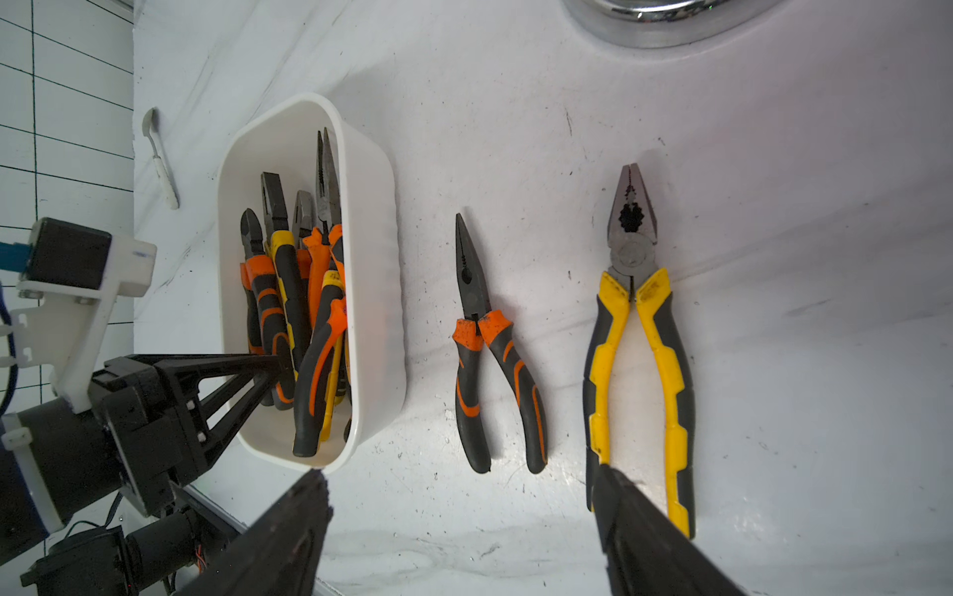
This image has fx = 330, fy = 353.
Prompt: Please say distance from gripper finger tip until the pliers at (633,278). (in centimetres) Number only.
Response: 13.3

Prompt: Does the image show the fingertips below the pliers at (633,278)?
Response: yes

